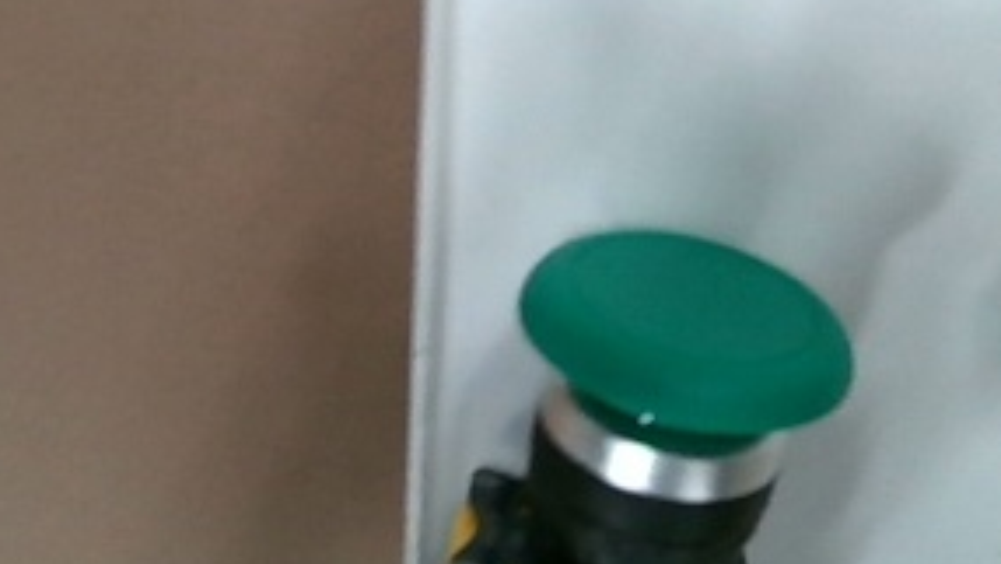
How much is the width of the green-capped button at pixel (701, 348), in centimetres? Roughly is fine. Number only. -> 4
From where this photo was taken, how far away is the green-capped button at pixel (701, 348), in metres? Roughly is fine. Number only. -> 0.15
